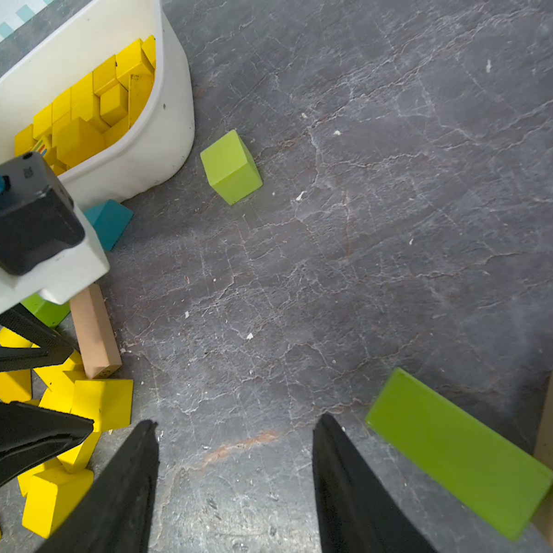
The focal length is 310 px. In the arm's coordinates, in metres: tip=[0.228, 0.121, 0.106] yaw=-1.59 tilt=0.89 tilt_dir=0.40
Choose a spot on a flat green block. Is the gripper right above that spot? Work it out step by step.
Flat green block: pixel (460, 452)
Spot straight below the gripper: (309, 414)
Gap right in the image ≈ 0.067 m
Gap up in the image ≈ -0.008 m
Image right, in the arm's axes = (cos(yaw), sin(yaw)) = (cos(-1.59), sin(-1.59)) = (-0.019, -1.000)
Image up, in the arm's axes = (-sin(yaw), cos(yaw)) = (1.000, -0.019)
Move = gap right · image right + gap up · image up = 0.067 · (-0.019, -1.000) + (-0.008) · (1.000, -0.019) = (-0.009, -0.067) m
New position = tip + move = (0.228, 0.121) + (-0.009, -0.067) = (0.219, 0.054) m
Length of the move = √((-0.009)² + (-0.067)²) = 0.068 m
Lined up (within 0.02 m)? 0.068 ≥ 0.02, so no
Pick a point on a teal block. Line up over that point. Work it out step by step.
Teal block: pixel (109, 223)
Spot straight below the gripper: (309, 414)
Gap right in the image ≈ -0.156 m
Gap up in the image ≈ 0.135 m
Image right, in the arm's axes = (cos(yaw), sin(yaw)) = (cos(-1.59), sin(-1.59)) = (-0.019, -1.000)
Image up, in the arm's axes = (-sin(yaw), cos(yaw)) = (1.000, -0.019)
Move = gap right · image right + gap up · image up = -0.156 · (-0.019, -1.000) + 0.135 · (1.000, -0.019) = (0.138, 0.153) m
New position = tip + move = (0.228, 0.121) + (0.138, 0.153) = (0.366, 0.274) m
Length of the move = √(0.138² + 0.153²) = 0.206 m
Lined up before the move (within 0.02 m)? 0.206 ≥ 0.02, so no
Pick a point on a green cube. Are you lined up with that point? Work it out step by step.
Green cube: pixel (230, 167)
Spot straight below the gripper: (309, 414)
Gap right in the image ≈ -0.034 m
Gap up in the image ≈ 0.143 m
Image right, in the arm's axes = (cos(yaw), sin(yaw)) = (cos(-1.59), sin(-1.59)) = (-0.019, -1.000)
Image up, in the arm's axes = (-sin(yaw), cos(yaw)) = (1.000, -0.019)
Move = gap right · image right + gap up · image up = -0.034 · (-0.019, -1.000) + 0.143 · (1.000, -0.019) = (0.144, 0.031) m
New position = tip + move = (0.228, 0.121) + (0.144, 0.031) = (0.372, 0.152) m
Length of the move = √(0.144² + 0.031²) = 0.147 m
Lined up (within 0.02 m)? 0.147 ≥ 0.02, so no
